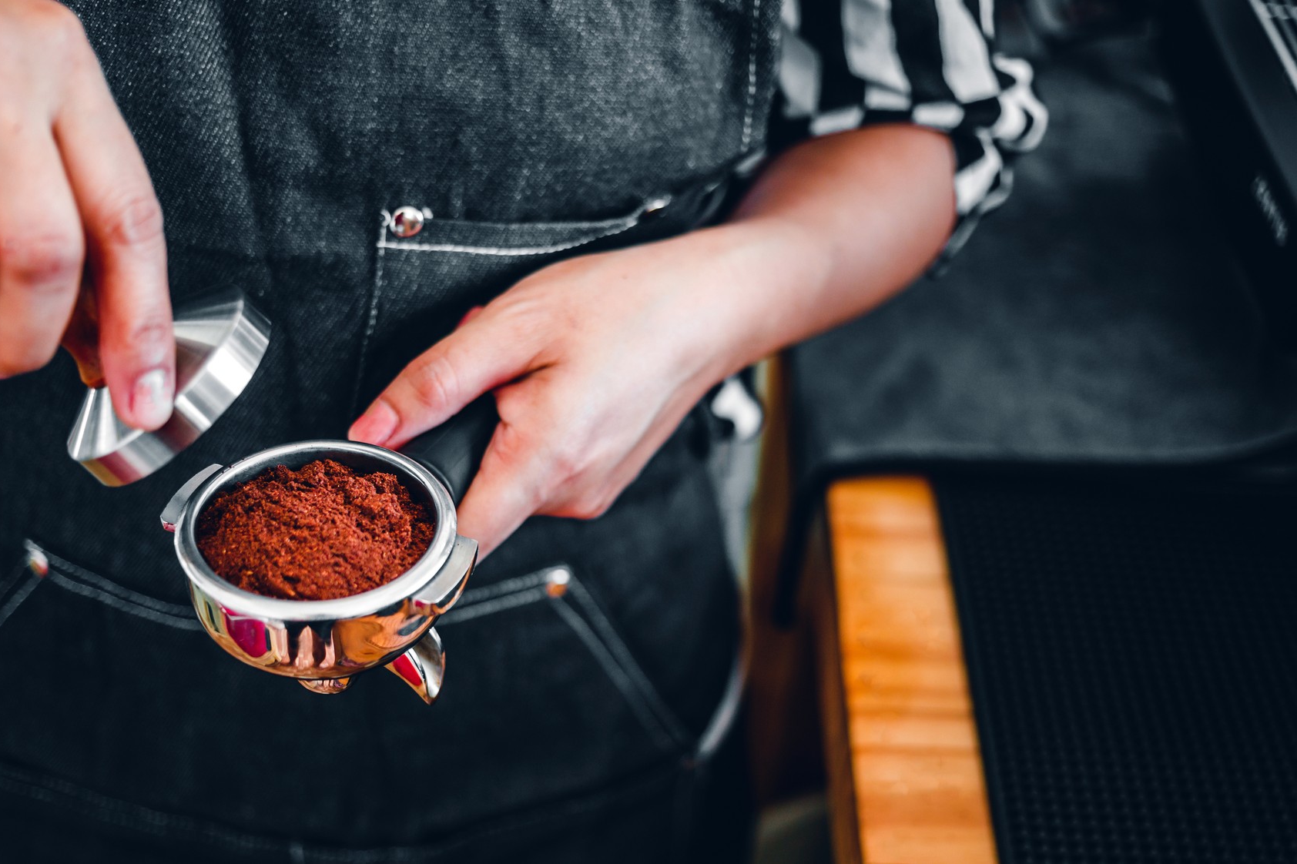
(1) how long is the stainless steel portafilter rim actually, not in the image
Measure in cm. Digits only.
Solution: 6.7
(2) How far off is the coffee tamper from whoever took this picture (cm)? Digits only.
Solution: 29.8
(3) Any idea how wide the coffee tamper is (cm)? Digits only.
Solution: 5.9
